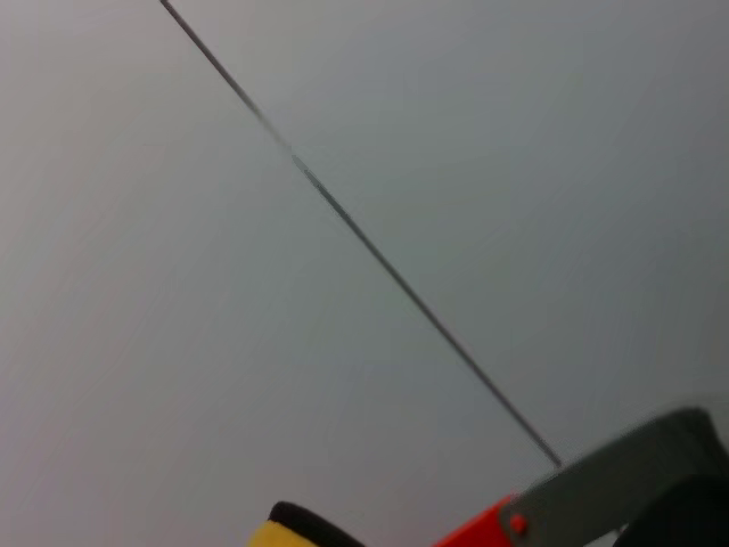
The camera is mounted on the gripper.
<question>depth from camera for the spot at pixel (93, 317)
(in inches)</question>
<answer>17.2</answer>
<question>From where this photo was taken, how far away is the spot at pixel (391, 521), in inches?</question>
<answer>16.6</answer>
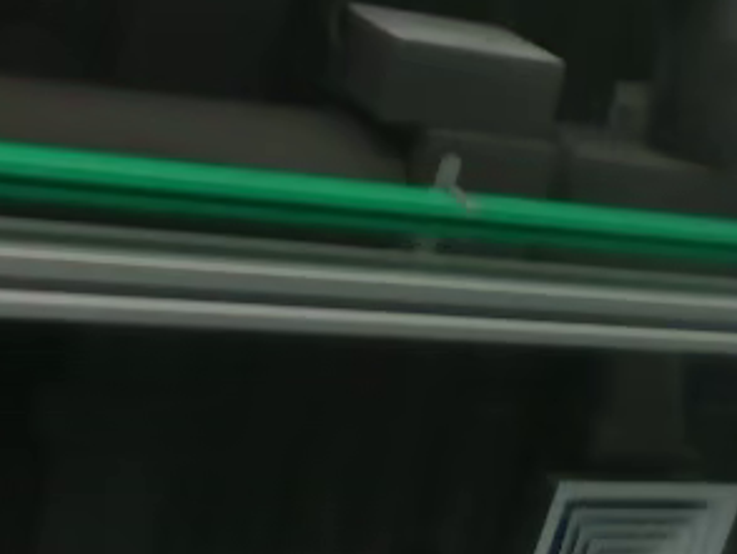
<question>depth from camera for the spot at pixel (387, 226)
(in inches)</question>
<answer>97.4</answer>
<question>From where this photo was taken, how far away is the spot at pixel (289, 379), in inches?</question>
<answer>115.0</answer>
